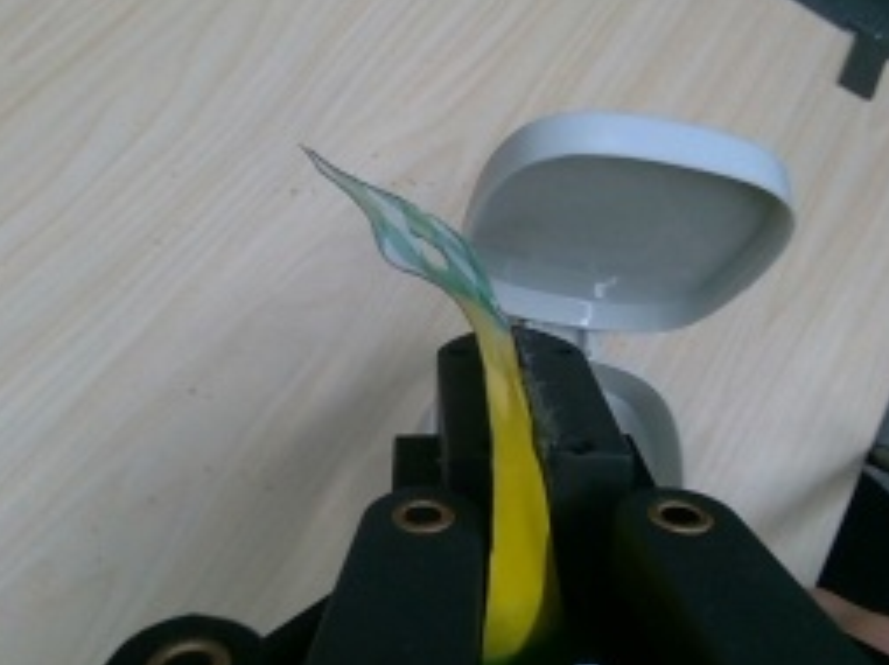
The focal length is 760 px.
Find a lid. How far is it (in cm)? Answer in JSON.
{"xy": [631, 208], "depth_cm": 18.2}
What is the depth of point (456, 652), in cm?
5.6
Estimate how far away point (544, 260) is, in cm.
20.5
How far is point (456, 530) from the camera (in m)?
0.071
